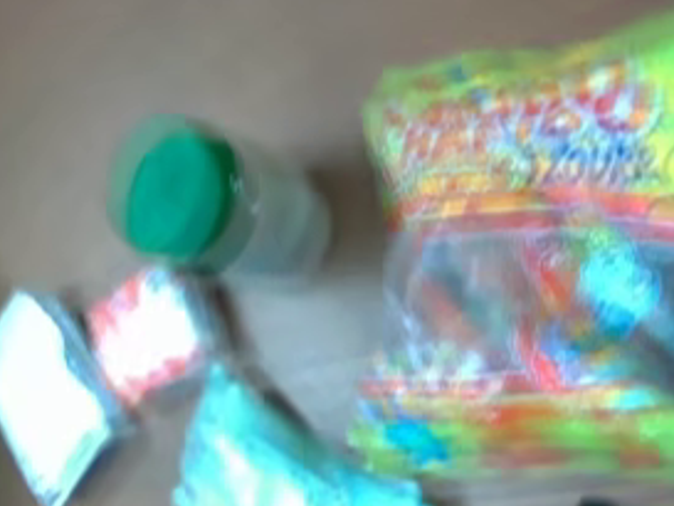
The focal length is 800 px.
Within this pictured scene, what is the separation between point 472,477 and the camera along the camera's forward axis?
34.5 centimetres

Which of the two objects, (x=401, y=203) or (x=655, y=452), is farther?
(x=401, y=203)

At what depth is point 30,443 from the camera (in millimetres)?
494

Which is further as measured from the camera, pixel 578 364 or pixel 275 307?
pixel 275 307

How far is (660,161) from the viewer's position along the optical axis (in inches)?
11.56

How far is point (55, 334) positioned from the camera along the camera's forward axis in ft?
1.616

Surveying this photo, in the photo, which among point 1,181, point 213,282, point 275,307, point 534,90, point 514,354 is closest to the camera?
point 514,354

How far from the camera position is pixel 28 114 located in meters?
0.613

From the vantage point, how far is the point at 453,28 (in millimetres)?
388

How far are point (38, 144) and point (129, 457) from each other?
0.872 feet

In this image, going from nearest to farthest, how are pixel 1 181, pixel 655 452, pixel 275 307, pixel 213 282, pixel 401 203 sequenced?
pixel 655 452, pixel 401 203, pixel 275 307, pixel 213 282, pixel 1 181

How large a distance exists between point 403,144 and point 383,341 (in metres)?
0.091

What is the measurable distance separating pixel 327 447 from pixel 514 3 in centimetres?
21.7

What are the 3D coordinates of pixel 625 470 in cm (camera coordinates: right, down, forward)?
(10.0, 7.7, 31.0)

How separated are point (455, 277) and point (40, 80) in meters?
0.421

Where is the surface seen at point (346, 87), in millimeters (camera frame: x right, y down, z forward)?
(4, -85, 420)

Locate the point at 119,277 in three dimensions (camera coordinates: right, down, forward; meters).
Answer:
(-0.141, 0.016, 0.506)

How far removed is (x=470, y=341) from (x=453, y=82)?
12.4cm

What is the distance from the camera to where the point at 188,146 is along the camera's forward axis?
0.356 metres

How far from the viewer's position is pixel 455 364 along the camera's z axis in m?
0.325

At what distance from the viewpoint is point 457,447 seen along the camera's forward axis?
0.327 metres

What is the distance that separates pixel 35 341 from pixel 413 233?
285mm

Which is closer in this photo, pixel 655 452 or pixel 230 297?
pixel 655 452
